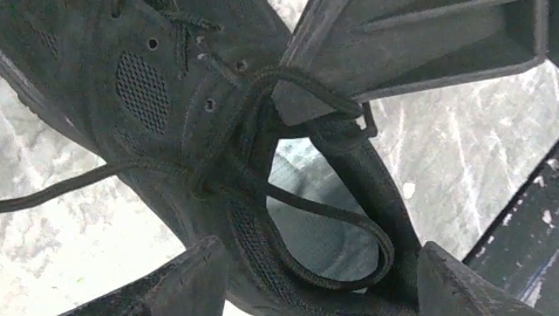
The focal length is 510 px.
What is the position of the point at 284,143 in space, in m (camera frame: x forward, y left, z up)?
(0.283, -0.004, 0.008)

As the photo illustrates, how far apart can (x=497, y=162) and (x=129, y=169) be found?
0.256 meters

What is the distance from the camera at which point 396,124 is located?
0.308m

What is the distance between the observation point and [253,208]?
7.04 inches

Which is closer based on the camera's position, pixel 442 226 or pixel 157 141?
pixel 157 141

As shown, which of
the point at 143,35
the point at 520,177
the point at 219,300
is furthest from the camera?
the point at 520,177

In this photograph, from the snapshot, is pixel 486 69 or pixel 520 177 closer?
pixel 486 69

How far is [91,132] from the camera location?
19.4 centimetres

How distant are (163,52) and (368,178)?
3.48 inches

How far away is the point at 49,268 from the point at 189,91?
131mm

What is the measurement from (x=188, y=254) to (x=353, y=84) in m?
0.070

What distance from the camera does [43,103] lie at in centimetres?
20.3

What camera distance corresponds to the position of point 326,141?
0.597 ft

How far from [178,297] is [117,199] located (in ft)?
0.531

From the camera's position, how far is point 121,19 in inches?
6.95

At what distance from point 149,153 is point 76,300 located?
0.362 feet

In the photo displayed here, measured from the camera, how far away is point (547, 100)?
35.4cm

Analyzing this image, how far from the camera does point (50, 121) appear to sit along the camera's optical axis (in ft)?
0.715

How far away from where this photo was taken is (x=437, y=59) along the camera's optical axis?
0.494 ft

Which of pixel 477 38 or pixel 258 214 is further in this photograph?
pixel 258 214

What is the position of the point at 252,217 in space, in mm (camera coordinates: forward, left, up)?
(180, 9, -21)

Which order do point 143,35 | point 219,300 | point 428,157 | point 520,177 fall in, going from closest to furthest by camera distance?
point 219,300 → point 143,35 → point 428,157 → point 520,177

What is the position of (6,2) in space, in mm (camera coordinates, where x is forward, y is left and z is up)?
(180, 89, 51)
